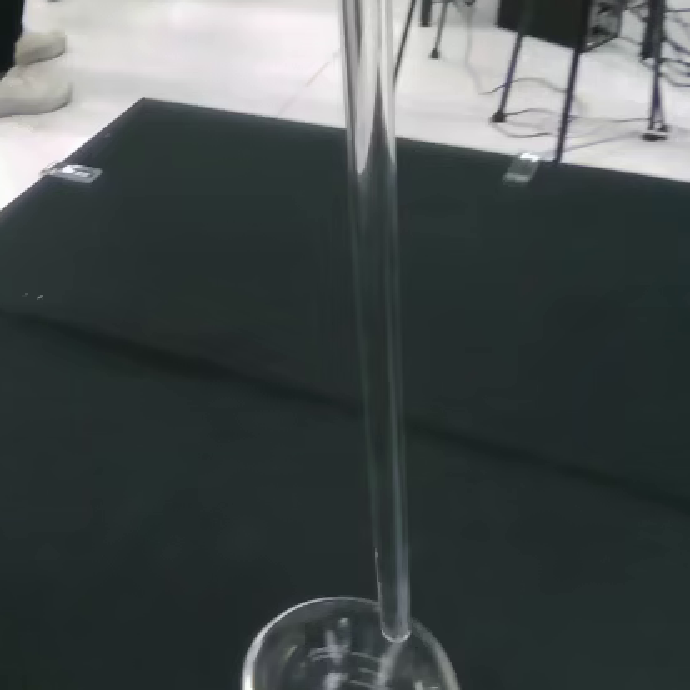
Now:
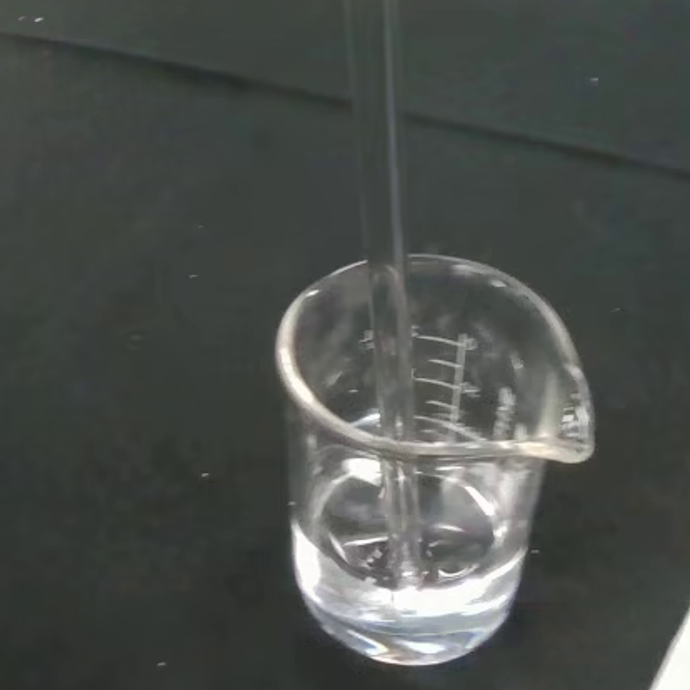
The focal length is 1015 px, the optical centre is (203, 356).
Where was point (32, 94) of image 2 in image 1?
[34, 371]
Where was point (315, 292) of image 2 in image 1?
[271, 629]
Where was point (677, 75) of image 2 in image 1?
[564, 370]
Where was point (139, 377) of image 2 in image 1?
[128, 648]
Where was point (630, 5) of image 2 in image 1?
[528, 301]
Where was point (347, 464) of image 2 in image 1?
out of view
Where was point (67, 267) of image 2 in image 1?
[66, 541]
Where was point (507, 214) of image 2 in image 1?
[427, 497]
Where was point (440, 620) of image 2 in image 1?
out of view
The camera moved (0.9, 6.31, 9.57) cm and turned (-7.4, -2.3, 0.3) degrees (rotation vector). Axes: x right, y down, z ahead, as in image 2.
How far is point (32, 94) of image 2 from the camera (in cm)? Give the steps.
Same point in image 1: (34, 371)
Lens distortion: small
With the camera's turn undone = (34, 371) rotated by (7.4, 2.3, -0.3) degrees = (74, 240)
Parallax in y = 240 − 94 = 146 px
Pixels from centre = 240 − 356 = -116 px
Depth = (focal length × move down − pixels from centre × move ahead) ÷ parallax = (1015 × 6.31 − (-116) × 9.57) ÷ 146 = (6404.65 − (-1110.12)) ÷ 146 = 7514.77 ÷ 146 = 51.5 cm
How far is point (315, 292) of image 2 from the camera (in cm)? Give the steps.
Same point in image 1: (271, 629)
Lens distortion: small
With the camera's turn undone = (271, 629) rotated by (7.4, 2.3, -0.3) degrees = (311, 493)
Parallax in y = 493 − 292 = 201 px
Pixels from centre = 493 − 356 = 137 px
Depth = (focal length × move down − pixels from centre × move ahead) ÷ parallax = (1015 × 6.31 − 137 × 9.57) ÷ 201 = (6404.65 − 1311.09) ÷ 201 = 5093.56 ÷ 201 = 25.3 cm
